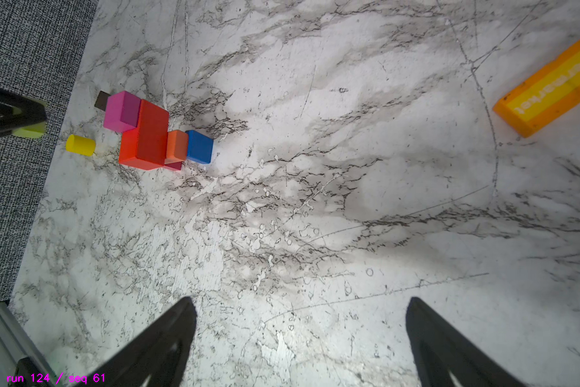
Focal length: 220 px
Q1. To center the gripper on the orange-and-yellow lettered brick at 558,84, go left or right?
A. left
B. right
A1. B. right

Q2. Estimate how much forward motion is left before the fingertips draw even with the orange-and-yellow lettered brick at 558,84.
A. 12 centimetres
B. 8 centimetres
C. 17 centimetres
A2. B. 8 centimetres

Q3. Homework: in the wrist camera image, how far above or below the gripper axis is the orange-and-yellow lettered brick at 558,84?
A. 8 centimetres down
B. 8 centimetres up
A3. B. 8 centimetres up

